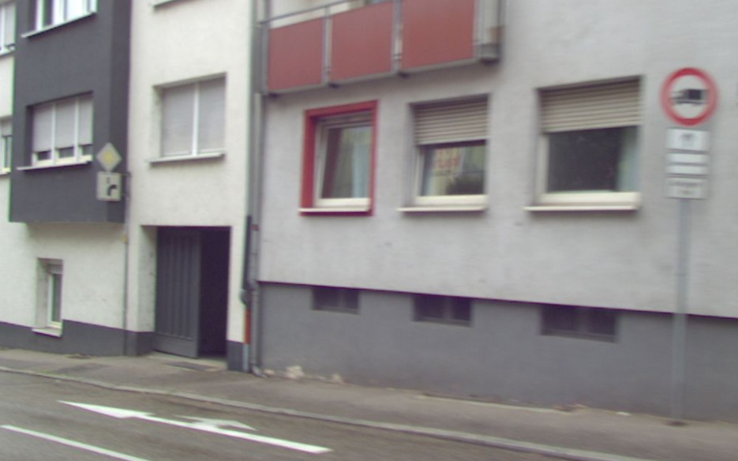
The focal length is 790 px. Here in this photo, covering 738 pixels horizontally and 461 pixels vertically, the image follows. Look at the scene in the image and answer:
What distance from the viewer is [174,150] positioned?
1455 centimetres

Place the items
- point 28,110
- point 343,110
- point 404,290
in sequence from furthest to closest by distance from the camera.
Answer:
point 28,110
point 343,110
point 404,290

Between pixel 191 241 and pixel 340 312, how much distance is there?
13.3 feet

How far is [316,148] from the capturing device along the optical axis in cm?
1206

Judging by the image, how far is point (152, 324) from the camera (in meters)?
15.0

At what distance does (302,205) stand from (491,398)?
13.7 ft

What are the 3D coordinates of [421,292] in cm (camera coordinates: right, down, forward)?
(69, 79, 1027)

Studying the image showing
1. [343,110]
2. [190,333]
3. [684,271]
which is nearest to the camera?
[684,271]

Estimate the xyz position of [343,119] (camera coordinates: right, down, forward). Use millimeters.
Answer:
(-360, -1549, 11459)

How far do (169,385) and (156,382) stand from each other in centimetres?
50

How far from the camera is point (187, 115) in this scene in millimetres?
14316

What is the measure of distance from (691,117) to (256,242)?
6.94 metres

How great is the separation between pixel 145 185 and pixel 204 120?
1812 mm

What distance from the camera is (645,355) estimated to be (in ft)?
27.1

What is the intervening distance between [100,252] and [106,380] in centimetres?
316

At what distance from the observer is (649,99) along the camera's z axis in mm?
8361

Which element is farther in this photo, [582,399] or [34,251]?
[34,251]

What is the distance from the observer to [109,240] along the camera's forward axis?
15482mm

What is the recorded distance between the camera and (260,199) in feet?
41.0

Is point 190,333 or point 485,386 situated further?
point 190,333

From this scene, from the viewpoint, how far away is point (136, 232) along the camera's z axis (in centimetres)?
1482

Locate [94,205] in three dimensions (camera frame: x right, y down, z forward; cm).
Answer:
(-524, -45, 1512)

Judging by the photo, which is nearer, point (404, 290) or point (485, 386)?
point (485, 386)
